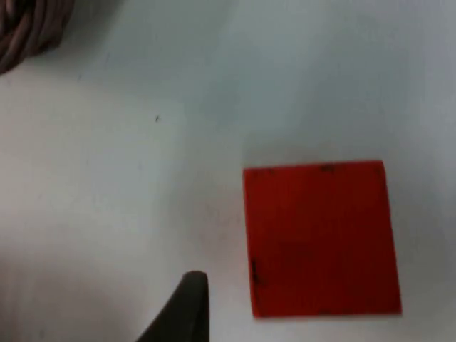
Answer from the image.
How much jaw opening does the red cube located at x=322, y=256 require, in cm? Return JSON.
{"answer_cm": 4.9}
